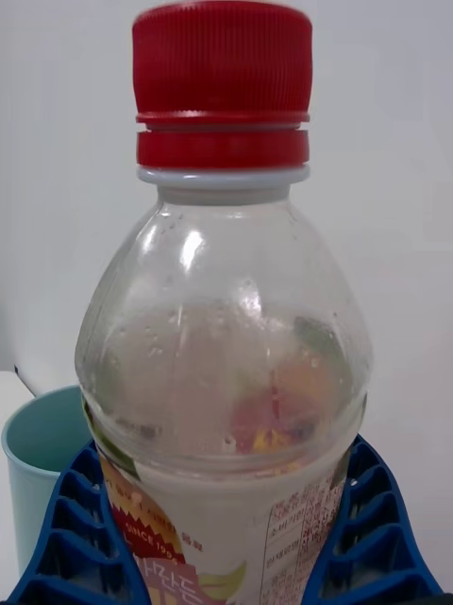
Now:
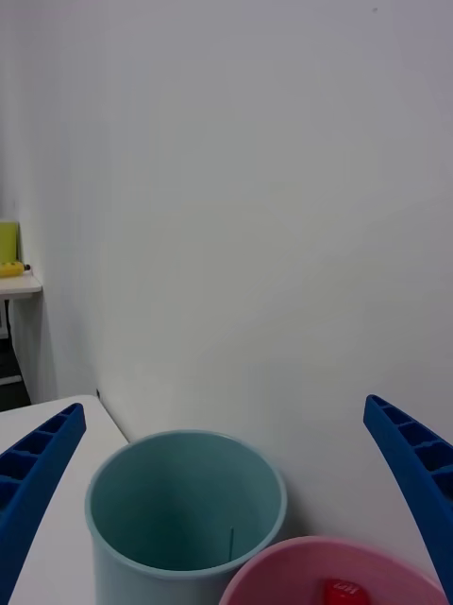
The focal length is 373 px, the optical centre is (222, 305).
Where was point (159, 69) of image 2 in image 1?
[70, 64]
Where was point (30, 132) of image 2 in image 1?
out of view
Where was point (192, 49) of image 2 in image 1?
[99, 53]
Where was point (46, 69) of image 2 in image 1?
out of view
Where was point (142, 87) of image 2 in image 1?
[55, 78]
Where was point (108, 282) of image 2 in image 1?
[25, 261]
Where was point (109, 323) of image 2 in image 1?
[26, 301]
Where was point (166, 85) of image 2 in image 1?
[77, 81]
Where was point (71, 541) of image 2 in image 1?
out of view
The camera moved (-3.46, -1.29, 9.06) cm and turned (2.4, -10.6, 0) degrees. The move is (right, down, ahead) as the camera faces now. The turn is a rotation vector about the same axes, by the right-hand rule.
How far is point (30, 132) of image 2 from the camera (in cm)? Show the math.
In image 1: out of view, so can't triangulate
Depth ≈ 134.6 cm
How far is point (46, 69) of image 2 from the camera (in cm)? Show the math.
In image 1: out of view, so can't triangulate
Depth ≈ 102.9 cm
